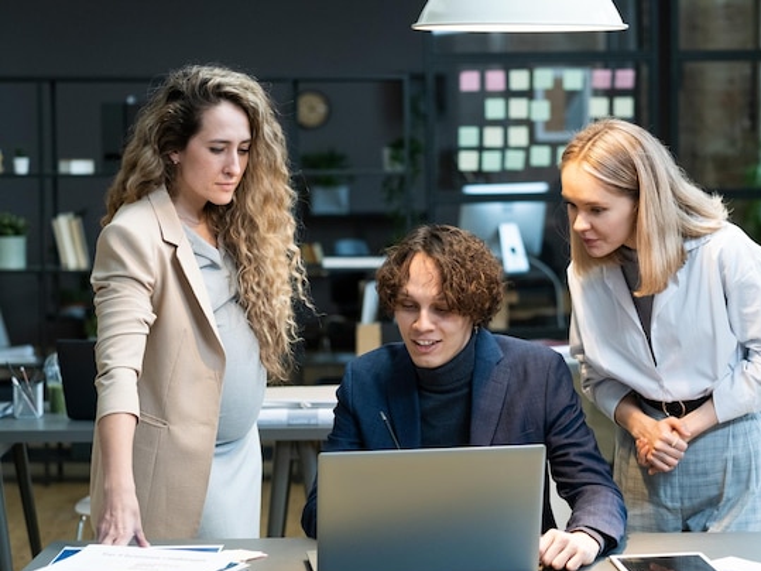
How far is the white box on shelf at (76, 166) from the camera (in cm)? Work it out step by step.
Edge pixels: (58, 167), (95, 167)
Actual size ≈ 19.4 cm
Size in the image = 95 - 58 = 37 px
Focal length ≈ 1430 px
Depth = focal length * actual size / size in the image = 1430 * 19.4 / 37 = 749.8 cm
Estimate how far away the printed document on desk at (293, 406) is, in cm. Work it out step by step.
Edge pixels: (262, 407), (335, 405)
Actual size ≈ 22.9 cm
Size in the image = sqrt((335 - 262)^2 + (407 - 405)^2) = 73 px
Depth = focal length * actual size / size in the image = 1430 * 22.9 / 73 = 448.6 cm
